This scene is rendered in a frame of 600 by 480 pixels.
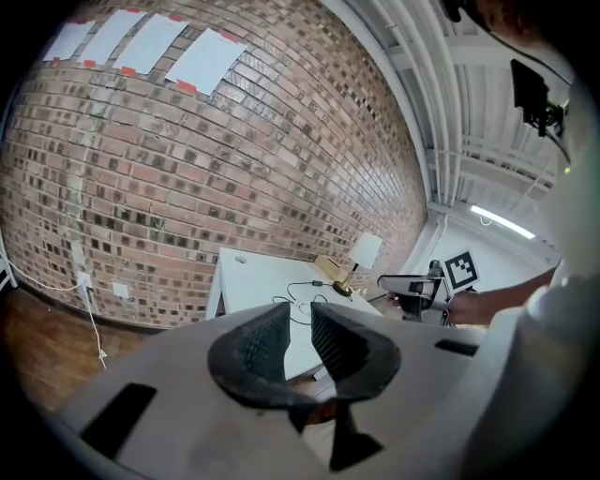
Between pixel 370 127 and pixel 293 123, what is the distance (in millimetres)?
641

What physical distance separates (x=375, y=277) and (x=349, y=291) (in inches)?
64.85

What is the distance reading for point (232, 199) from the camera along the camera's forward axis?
0.582 meters

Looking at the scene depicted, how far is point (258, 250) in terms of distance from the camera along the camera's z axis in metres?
0.767

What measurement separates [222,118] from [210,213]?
0.398 m

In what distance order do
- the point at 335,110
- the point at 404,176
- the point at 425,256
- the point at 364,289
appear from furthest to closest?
the point at 425,256 > the point at 364,289 > the point at 404,176 > the point at 335,110

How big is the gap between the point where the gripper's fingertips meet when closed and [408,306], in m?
0.286

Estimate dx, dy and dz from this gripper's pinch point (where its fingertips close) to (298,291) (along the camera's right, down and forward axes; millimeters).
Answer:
(-18, 194, 510)

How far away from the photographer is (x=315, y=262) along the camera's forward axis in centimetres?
105.6

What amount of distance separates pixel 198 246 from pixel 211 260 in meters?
0.101

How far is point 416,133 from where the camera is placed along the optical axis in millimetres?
1164

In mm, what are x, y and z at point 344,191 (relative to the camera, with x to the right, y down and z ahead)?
(303, -314, 930)

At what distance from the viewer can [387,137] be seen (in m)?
0.943

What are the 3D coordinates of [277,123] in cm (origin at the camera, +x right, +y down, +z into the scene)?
(-10.7, -51.2, 53.0)

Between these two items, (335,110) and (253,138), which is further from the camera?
(335,110)

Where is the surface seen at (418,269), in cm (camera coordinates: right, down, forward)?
(282.4, 78.5, 277.2)

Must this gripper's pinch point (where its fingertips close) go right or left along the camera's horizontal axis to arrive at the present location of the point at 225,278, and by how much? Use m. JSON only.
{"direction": "left", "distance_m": 0.279}

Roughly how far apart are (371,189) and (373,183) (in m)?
0.058

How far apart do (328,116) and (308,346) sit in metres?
1.029

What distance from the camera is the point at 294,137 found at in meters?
0.602

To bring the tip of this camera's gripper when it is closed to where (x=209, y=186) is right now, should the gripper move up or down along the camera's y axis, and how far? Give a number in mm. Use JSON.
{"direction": "up", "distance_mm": 264}

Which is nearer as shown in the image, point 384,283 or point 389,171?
point 384,283

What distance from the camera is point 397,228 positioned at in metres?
1.805

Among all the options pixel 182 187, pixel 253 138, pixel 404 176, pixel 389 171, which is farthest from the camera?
pixel 404 176

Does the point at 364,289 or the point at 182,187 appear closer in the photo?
the point at 182,187

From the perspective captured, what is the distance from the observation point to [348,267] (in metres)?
1.416

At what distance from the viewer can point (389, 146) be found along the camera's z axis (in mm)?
1000
